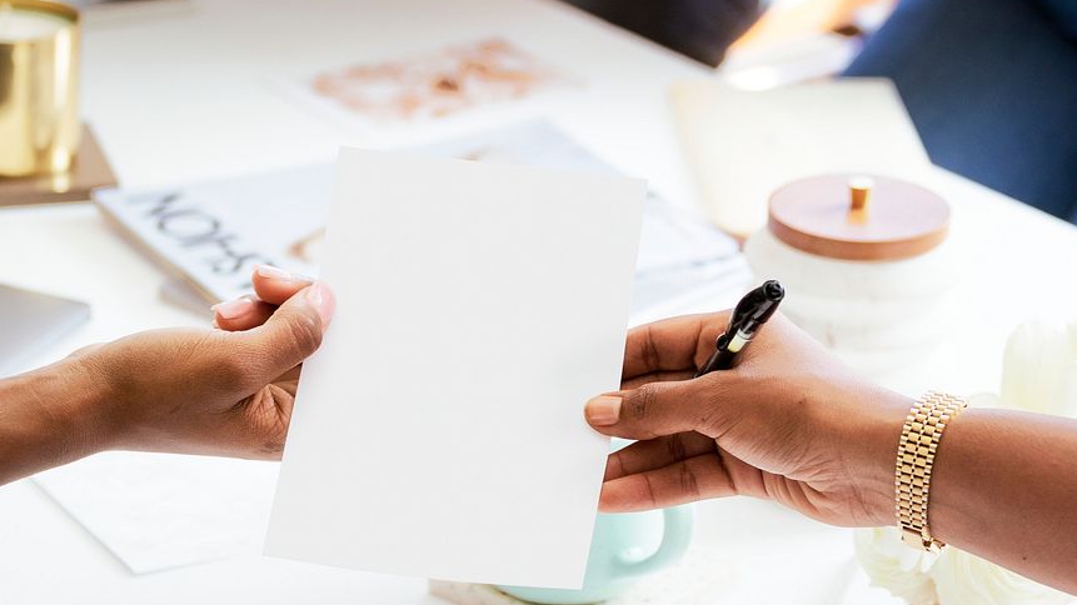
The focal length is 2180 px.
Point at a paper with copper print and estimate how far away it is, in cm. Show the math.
Pixel: (433, 83)
Edges: (308, 98), (573, 78)
Span in the image = √((573 − 308)² + (98 − 78)²) = 266 px
Actual span ≈ 19.3 cm
Distance = focal length × actual span ÷ span in the image = 2180 × 19.3 ÷ 266 = 158.2 cm
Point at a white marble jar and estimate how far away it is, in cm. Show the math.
Pixel: (859, 265)
Edges: (777, 190), (937, 338)
Span in the image = √((937 − 777)² + (338 − 190)²) = 218 px
Actual span ≈ 11.2 cm
Distance = focal length × actual span ÷ span in the image = 2180 × 11.2 ÷ 218 = 112.0 cm
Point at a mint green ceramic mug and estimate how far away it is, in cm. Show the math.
Pixel: (622, 554)
Edges: (522, 599), (694, 514)
Span in the image = √((694 − 522)² + (599 − 514)²) = 192 px
Actual span ≈ 8.7 cm
Distance = focal length × actual span ÷ span in the image = 2180 × 8.7 ÷ 192 = 98.8 cm
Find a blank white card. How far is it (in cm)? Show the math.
Pixel: (460, 370)
Edges: (404, 573), (517, 168)
Span in the image = √((517 − 404)² + (573 − 168)²) = 420 px
Actual span ≈ 18.7 cm
Distance = focal length × actual span ÷ span in the image = 2180 × 18.7 ÷ 420 = 97.1 cm
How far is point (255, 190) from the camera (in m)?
1.38
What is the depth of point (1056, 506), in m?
0.90
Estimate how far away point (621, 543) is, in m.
0.98
